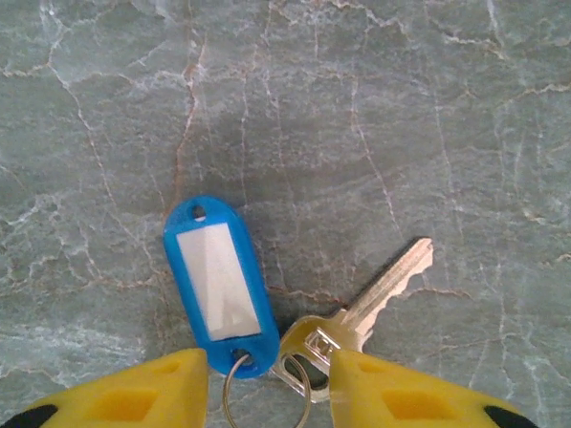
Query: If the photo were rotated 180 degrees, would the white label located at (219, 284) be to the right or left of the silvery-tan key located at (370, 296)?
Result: right
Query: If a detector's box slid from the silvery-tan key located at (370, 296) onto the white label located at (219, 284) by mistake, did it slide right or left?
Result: left
